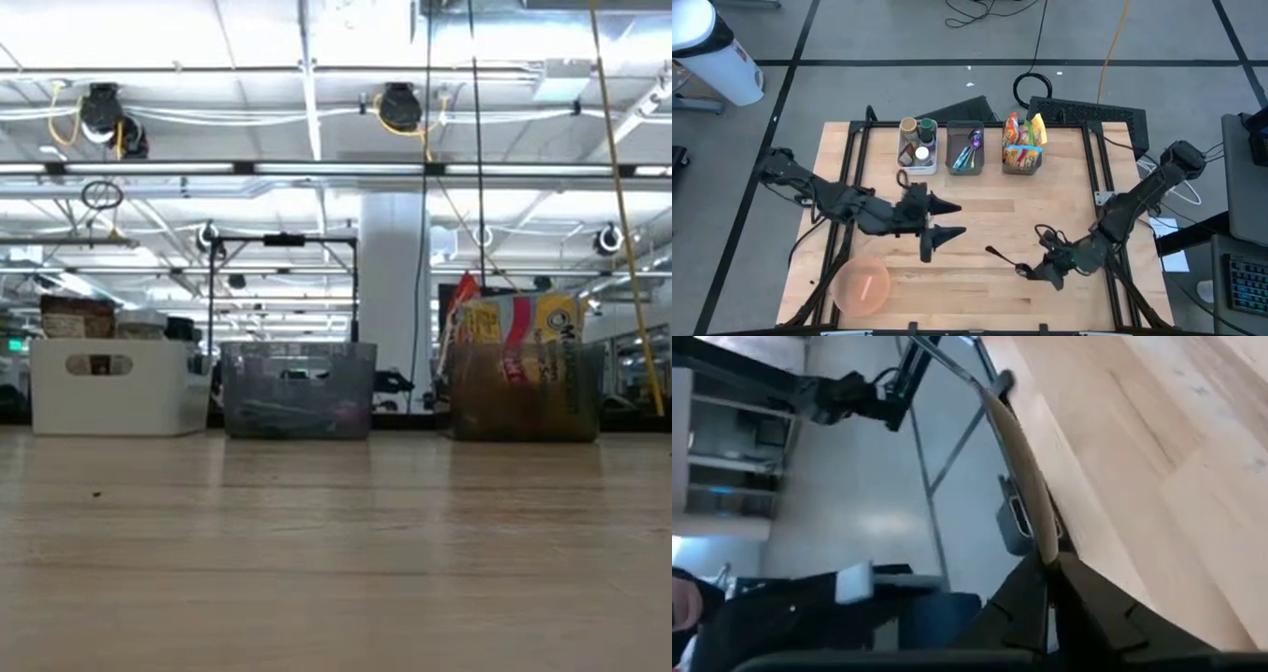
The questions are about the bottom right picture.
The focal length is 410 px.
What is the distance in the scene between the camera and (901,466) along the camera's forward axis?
340.6 cm

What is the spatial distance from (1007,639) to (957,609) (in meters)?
1.15

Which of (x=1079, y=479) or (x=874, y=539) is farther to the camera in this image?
(x=874, y=539)

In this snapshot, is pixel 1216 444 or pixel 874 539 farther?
pixel 874 539

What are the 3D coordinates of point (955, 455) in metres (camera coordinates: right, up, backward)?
(-0.085, 0.302, -2.580)

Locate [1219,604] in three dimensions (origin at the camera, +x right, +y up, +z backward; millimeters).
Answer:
(150, -61, -230)

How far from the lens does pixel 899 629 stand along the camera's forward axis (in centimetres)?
152.2

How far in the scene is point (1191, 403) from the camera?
26.0cm

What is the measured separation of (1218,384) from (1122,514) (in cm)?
11.1

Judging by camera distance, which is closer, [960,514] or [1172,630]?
[1172,630]

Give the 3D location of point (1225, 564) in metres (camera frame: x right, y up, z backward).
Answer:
(0.154, -0.036, -0.230)

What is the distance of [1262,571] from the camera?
0.693 feet

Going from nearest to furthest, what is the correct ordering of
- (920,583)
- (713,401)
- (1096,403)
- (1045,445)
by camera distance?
1. (1096,403)
2. (1045,445)
3. (920,583)
4. (713,401)

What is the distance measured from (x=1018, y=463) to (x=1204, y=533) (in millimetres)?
201

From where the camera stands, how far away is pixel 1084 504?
339 millimetres

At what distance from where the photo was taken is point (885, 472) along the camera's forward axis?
376.6cm

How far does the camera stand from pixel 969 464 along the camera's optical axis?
7.871 ft

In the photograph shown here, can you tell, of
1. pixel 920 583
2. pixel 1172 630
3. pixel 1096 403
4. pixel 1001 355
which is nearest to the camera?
pixel 1172 630

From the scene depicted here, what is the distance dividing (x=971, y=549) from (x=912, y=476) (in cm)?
111.7

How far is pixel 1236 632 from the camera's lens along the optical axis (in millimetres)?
219

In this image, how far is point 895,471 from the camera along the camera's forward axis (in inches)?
139.46

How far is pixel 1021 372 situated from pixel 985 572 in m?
1.73

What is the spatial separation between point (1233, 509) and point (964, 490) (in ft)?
7.24
